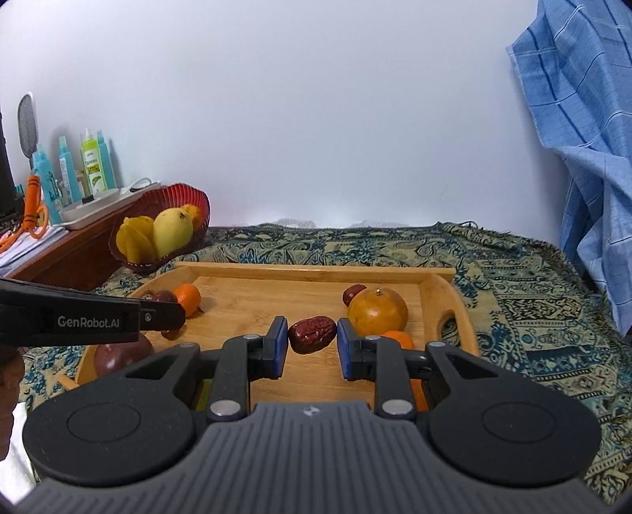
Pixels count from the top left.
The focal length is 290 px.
(1) Guess how far the dark red apple near x=122, y=358 is from the lens.
A) 12.3 inches
B) 3.5 inches
C) 8.1 inches
D) 5.3 inches
Solution: C
(2) Guess how far point x=489, y=261 is from the lens.
A) 7.0 inches
B) 15.1 inches
Solution: B
(3) Guess how far point x=340, y=34 is from the lens.
A) 18.8 inches
B) 9.4 inches
Solution: A
(4) Guess how far point x=481, y=223 is from the lens.
A) 15.6 inches
B) 22.4 inches
Solution: B
(5) Guess how far point x=307, y=297 is from the lens.
A) 37.2 inches
B) 13.1 inches
C) 18.6 inches
D) 26.3 inches
Solution: B
(6) Guess how far point x=153, y=114 is from the lens.
A) 41.3 inches
B) 25.3 inches
Solution: B
(7) Check which of point x=268, y=422 and point x=228, y=103 is farther from the camera.
A) point x=228, y=103
B) point x=268, y=422
Solution: A
(8) If you stretched a string from the dark red apple near x=122, y=358 straight to point x=228, y=103, how long would it be?
A) 40.8 inches
B) 22.9 inches
Solution: B
